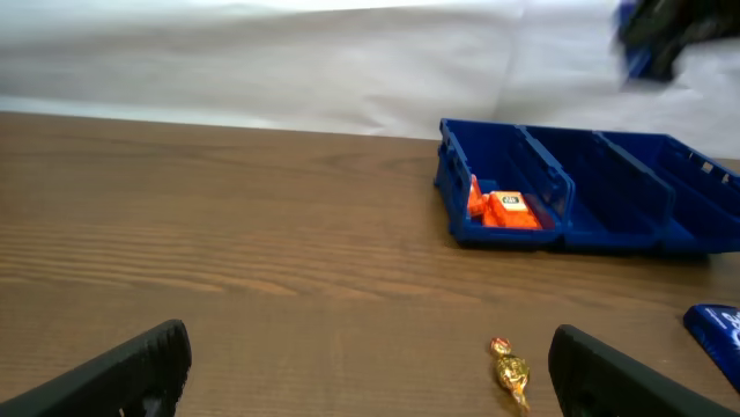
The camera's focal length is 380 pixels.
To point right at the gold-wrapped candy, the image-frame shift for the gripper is down.
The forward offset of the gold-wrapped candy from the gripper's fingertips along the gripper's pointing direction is 12.5 cm.
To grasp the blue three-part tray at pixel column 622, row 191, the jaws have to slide right.
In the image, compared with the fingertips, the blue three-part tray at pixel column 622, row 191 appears higher.
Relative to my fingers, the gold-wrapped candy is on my right.
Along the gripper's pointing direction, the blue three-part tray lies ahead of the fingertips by 32.0 cm.
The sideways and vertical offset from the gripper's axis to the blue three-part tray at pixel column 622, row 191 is 26.5 cm right and 9.1 cm down.
